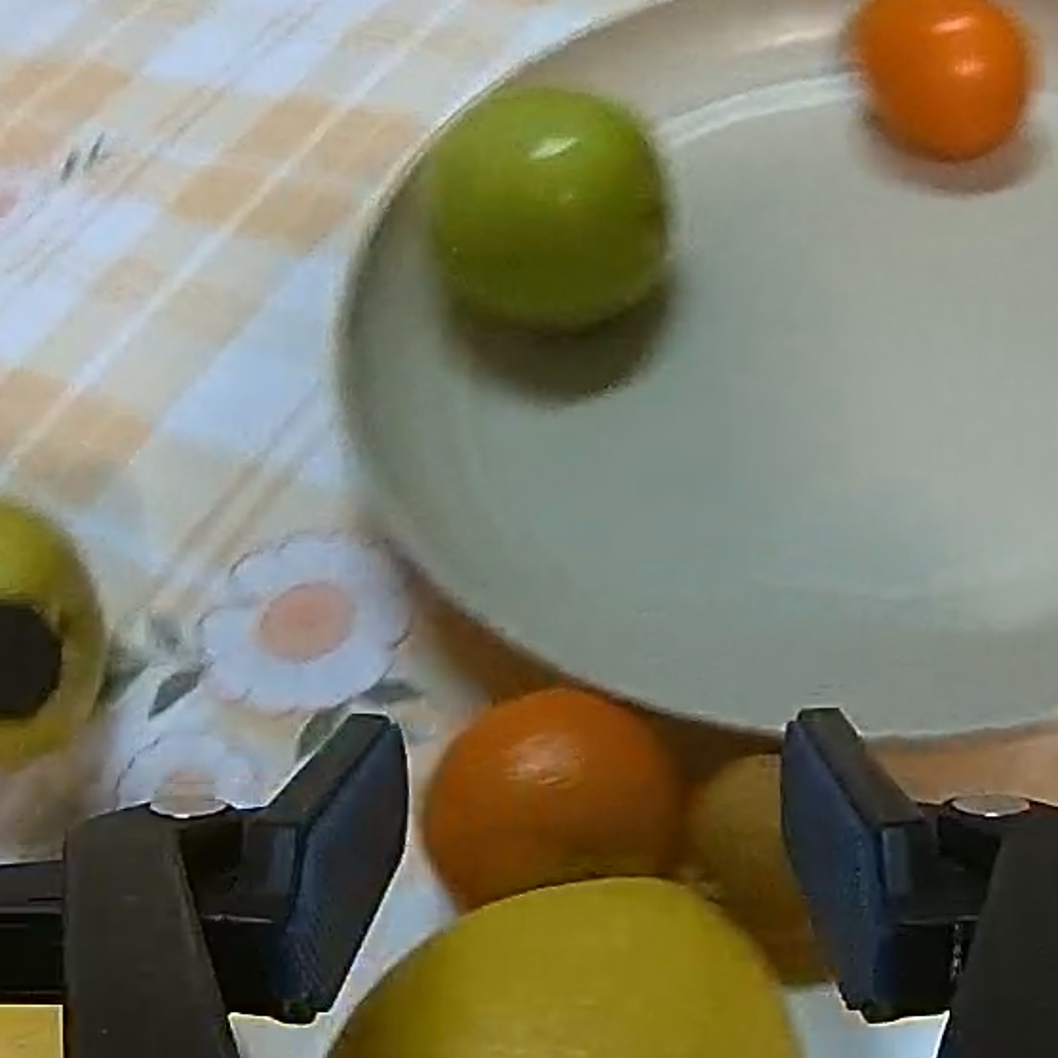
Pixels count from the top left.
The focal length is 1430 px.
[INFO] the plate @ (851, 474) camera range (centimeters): 24.0
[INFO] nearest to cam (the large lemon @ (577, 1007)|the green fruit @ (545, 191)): large lemon
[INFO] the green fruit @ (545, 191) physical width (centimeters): 4.3
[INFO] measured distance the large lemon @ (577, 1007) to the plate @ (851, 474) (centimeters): 12.3
